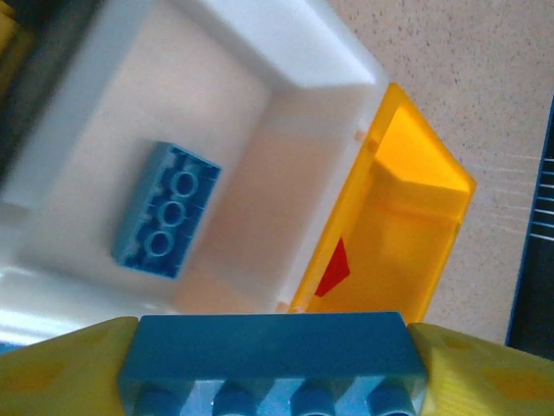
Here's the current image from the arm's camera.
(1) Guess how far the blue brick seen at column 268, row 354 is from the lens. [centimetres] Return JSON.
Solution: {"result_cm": 8.0}
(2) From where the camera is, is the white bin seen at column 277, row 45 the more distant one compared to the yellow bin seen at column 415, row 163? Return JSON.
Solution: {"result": false}
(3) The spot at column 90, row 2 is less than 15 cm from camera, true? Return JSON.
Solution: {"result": true}
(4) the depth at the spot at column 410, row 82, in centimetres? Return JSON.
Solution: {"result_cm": 32.2}
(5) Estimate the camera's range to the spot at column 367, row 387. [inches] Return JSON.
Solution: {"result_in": 3.0}
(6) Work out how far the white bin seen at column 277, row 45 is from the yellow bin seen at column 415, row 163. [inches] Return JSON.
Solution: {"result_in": 4.7}
